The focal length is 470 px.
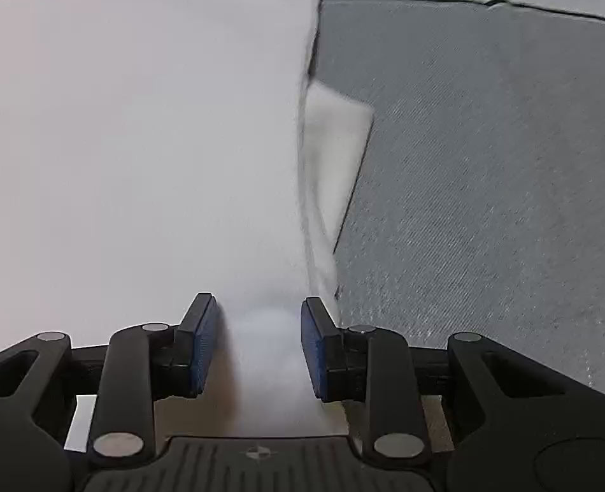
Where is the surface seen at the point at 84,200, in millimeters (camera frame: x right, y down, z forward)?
(-101, -20, 204)

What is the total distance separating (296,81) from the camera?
0.229m

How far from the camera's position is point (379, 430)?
6.6 centimetres

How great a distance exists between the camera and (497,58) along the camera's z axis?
25.1 cm

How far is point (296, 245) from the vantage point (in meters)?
0.191

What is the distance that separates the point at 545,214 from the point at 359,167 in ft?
0.327

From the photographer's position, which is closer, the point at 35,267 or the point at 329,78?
the point at 35,267

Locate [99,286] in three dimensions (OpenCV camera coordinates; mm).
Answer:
(-87, 19, 192)

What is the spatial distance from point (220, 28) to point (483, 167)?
0.524ft

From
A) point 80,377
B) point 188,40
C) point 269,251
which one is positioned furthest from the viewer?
point 188,40

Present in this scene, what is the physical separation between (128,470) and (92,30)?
0.261 meters

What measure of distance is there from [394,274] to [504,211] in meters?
0.066

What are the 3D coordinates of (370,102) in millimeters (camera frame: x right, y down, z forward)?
(36, -73, 235)

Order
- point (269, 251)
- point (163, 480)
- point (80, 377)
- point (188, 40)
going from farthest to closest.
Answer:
point (188, 40), point (269, 251), point (80, 377), point (163, 480)

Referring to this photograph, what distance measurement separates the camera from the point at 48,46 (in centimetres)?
23.5

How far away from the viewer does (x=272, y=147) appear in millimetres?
215

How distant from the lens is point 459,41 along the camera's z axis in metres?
0.253

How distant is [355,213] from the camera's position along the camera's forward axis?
0.215 meters

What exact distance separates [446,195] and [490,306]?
0.057 meters

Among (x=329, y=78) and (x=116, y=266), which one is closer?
(x=116, y=266)

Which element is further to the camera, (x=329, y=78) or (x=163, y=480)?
(x=329, y=78)

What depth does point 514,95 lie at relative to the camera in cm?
24.3

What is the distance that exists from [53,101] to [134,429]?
21.9 centimetres
